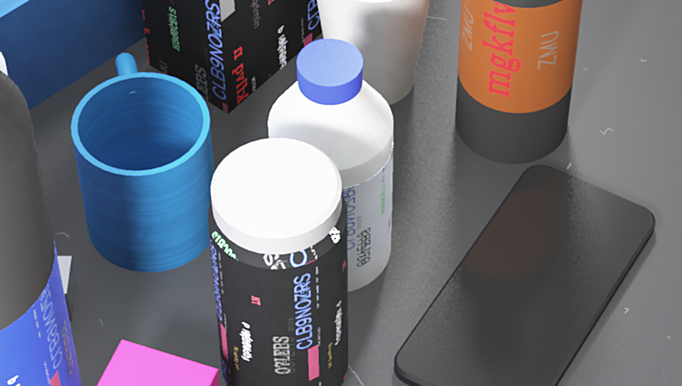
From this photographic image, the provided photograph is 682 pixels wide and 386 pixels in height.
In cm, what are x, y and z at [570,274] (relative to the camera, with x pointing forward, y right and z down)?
(98.8, 11.4, 4.0)

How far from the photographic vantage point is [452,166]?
3.426ft

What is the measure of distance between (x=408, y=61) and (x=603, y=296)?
0.168 m

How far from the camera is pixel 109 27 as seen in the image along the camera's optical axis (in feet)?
3.540

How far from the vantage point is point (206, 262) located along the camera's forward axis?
39.55 inches

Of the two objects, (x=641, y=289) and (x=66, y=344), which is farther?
(x=641, y=289)

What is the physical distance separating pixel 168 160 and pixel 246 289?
180mm

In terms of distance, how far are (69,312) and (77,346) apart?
0.68 inches

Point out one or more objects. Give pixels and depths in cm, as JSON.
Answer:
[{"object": "phone", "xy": [527, 286], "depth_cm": 98.3}, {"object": "mug", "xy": [145, 138], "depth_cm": 101.9}]

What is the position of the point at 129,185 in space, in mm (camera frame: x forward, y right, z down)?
(949, -101, -4)

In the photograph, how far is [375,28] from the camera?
1014mm

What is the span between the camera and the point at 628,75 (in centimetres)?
108.5

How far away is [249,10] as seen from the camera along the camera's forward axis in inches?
40.59

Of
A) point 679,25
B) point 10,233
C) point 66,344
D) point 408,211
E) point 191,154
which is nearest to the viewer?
point 10,233

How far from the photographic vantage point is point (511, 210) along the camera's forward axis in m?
1.014

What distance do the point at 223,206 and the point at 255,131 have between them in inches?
8.51

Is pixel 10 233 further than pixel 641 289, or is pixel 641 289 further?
pixel 641 289

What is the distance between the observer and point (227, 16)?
101.6 centimetres
